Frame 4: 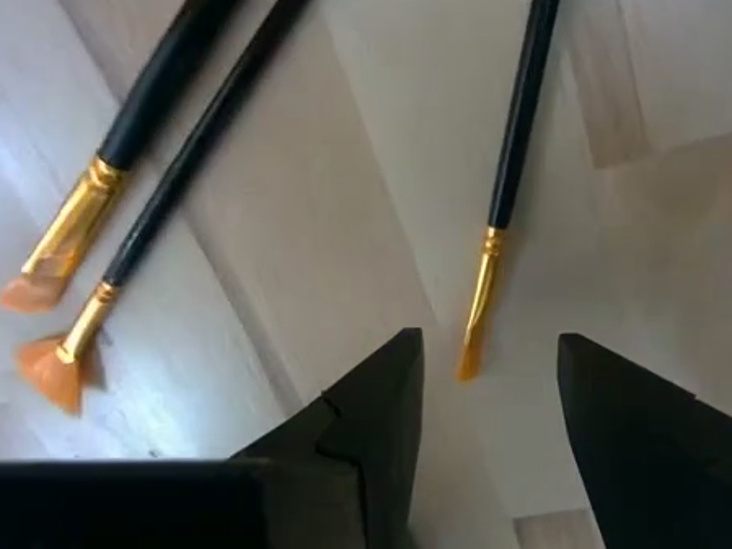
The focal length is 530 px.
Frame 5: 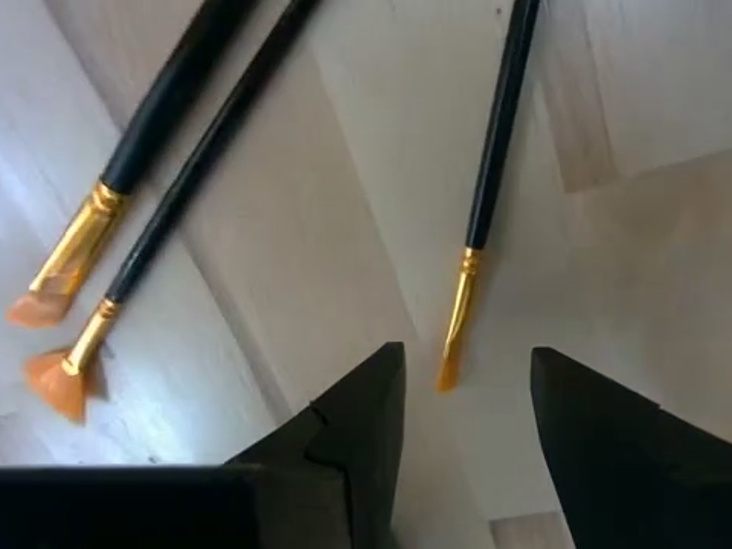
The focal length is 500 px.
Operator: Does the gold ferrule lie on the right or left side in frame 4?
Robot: Left
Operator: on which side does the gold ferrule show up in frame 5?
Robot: Left
